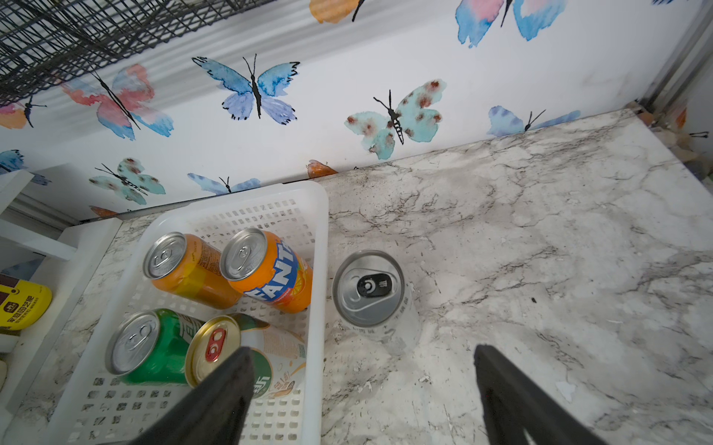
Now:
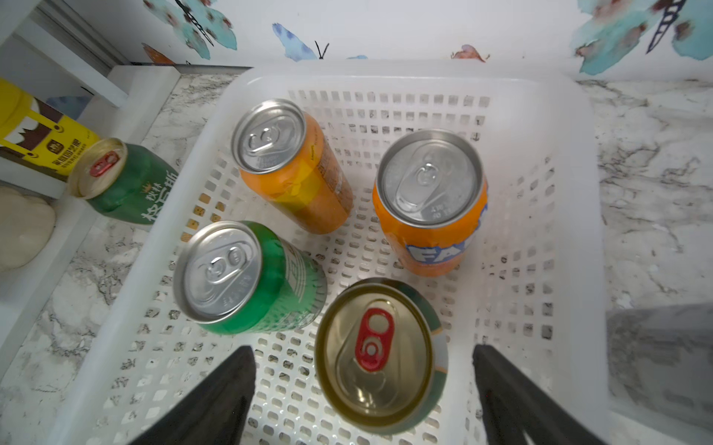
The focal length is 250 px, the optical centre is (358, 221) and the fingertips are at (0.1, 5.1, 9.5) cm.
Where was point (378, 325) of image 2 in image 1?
[217, 337]
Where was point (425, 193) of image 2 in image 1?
[242, 262]
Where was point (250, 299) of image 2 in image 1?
[151, 353]
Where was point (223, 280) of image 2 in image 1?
[136, 346]
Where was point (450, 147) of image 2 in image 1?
[253, 236]
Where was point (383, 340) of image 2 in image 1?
[219, 343]
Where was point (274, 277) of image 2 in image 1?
[170, 337]
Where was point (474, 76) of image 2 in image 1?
[280, 192]
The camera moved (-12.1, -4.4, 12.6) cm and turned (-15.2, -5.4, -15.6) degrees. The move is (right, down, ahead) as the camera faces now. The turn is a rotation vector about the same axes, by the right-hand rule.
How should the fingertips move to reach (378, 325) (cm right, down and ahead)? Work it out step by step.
Same point in image 1: (217, 337)
Lens distortion: small
Corrected for the turn = (217, 337) rotated by (15.2, 5.4, 15.6) degrees = (239, 227)
Disparity in x = 239 - 378 = -139 px
Pixels from centre = 239 - 358 = -119 px
Depth = (focal length · move right - pixels from centre · move ahead) / disparity = (250 · (-12.1) - (-119) · 12.6) / (-139) = (-3025 - (-1499.4)) / (-139) = -1525.6 / (-139) = 11.0 cm
Right of the camera ≈ 0.9 cm
Down from the camera ≈ 4.3 cm
Offset = (right, down, depth) - fingertips = (0.9, 4.3, 11.0) - (0.1, 5.1, 9.5) = (0.8, -0.8, 1.5) cm
Would the fingertips close on that exact spot? no
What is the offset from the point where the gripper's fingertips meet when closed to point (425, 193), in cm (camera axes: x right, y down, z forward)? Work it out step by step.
Same point in image 1: (242, 262)
Lens distortion: small
Corrected for the turn = (242, 262) rotated by (15.2, 5.4, 15.6) degrees = (271, 167)
Disparity in x = 271 - 425 = -154 px
Pixels from centre = 271 - 358 = -87 px
Depth = (focal length · move right - pixels from centre · move ahead) / disparity = (250 · (-12.1) - (-87) · 12.6) / (-154) = (-3025 - (-1096.2)) / (-154) = -1928.8 / (-154) = 12.5 cm
Right of the camera = (x - centre x) · depth / focal length = (425 - 358) · 12.5 / 250 = 3.4 cm
Down from the camera = (y - centre y) · depth / focal length = (193 - 221) · 12.5 / 250 = -1.4 cm
Offset = (right, down, depth) - fingertips = (3.4, -1.4, 12.5) - (0.1, 5.1, 9.5) = (3.3, -6.5, 3.0) cm
Would the fingertips close on that exact spot? no
